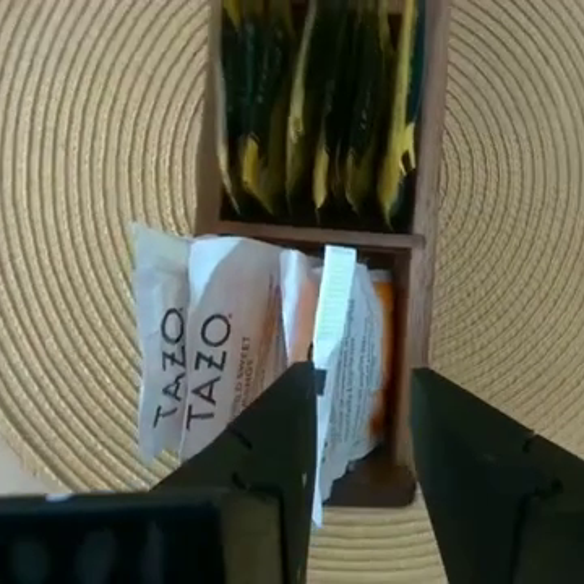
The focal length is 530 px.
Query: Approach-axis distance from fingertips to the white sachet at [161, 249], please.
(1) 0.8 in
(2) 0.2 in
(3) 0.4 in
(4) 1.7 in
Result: 4
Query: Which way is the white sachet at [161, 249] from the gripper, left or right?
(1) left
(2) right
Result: 1
